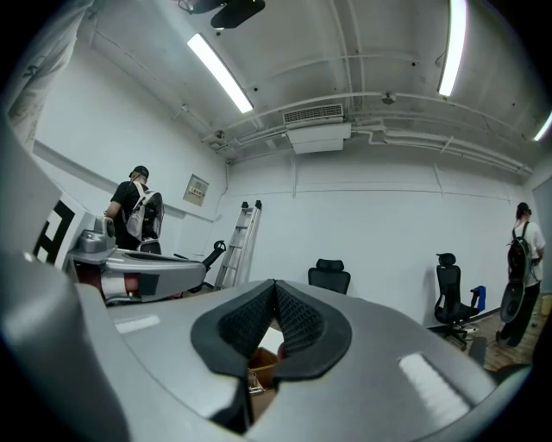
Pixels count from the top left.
The depth of the ladder at (239, 243) is 31.0 inches.
Between the point at (282, 263) and the ladder at (239, 243), the distance is 11.9 inches.
Relative to the camera, the point at (210, 233) sits at a depth of 36.2 inches.
Checking the point at (266, 197) against the point at (327, 232), the farther from the camera turns out to be the point at (266, 197).
Between the point at (282, 263) and the point at (273, 149), the one more in the foreground is the point at (282, 263).
Of the point at (307, 262) and the point at (219, 214), the one farther from the camera is the point at (219, 214).
